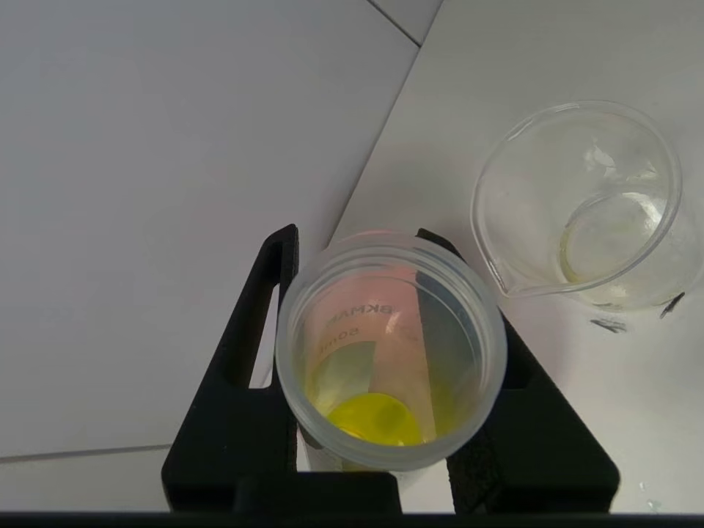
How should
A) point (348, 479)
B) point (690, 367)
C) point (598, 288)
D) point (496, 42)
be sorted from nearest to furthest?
point (348, 479) < point (690, 367) < point (598, 288) < point (496, 42)

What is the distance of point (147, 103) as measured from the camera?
278mm

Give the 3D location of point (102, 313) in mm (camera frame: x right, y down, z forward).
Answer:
(-174, 34, 316)

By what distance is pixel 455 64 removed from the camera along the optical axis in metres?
0.377

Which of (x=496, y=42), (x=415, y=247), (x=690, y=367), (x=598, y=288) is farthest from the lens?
(x=496, y=42)

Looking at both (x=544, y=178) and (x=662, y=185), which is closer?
(x=662, y=185)

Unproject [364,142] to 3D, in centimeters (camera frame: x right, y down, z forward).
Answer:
(1.0, -10.4, 40.5)

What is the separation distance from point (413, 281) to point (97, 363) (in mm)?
317

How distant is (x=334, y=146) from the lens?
386mm

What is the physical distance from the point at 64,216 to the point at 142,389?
15.8 centimetres

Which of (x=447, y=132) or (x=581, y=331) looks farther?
(x=447, y=132)

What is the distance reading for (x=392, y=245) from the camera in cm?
8.7

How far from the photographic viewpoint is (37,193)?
25.9cm

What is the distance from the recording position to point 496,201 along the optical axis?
0.333m

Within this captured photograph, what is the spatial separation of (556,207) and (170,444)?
364 mm

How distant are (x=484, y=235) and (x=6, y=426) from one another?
0.350 m

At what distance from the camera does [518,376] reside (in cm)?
8.5

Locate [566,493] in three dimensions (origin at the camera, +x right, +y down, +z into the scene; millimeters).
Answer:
(29, 31, 66)

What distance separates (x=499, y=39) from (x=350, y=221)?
0.589ft

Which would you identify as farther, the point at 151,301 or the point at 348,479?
the point at 151,301

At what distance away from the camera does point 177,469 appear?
65mm

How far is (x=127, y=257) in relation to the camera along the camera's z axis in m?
0.311

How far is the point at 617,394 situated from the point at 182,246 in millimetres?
288
